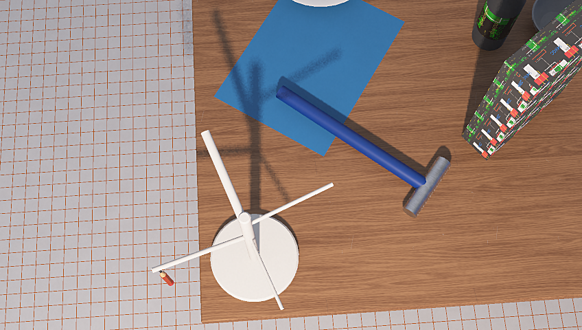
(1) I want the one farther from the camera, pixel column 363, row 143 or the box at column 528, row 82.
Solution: pixel column 363, row 143
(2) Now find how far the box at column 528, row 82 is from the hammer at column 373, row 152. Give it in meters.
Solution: 0.32 meters
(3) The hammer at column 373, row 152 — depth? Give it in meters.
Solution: 1.27 meters
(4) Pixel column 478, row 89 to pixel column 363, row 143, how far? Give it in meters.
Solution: 0.24 meters
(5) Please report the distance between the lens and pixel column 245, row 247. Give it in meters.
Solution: 1.23 meters
